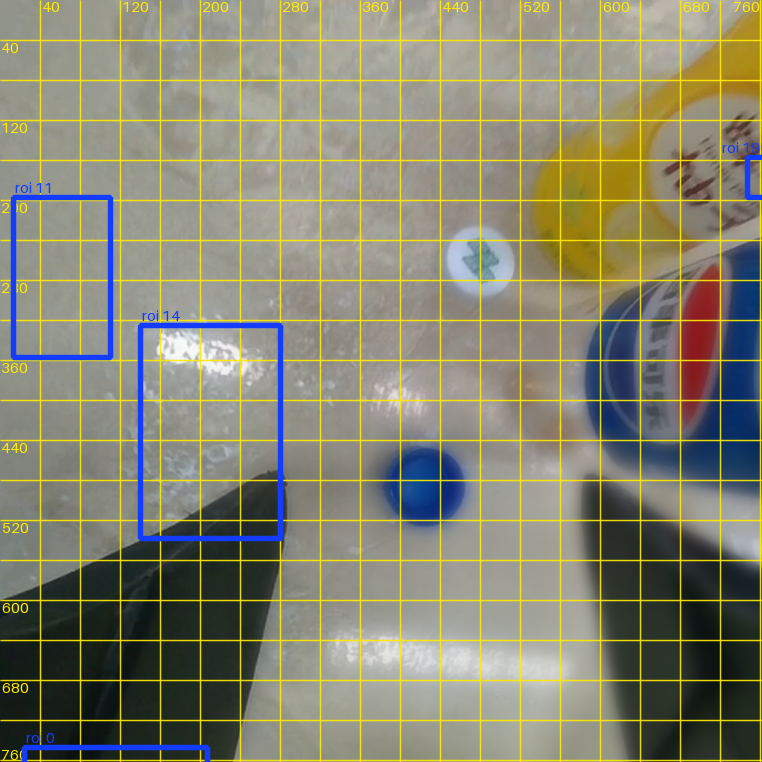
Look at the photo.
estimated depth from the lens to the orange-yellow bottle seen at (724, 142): 16cm
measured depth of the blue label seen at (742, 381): 13cm
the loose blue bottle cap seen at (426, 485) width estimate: 3cm
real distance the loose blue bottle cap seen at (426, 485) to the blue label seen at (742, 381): 14cm
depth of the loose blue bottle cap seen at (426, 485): 24cm
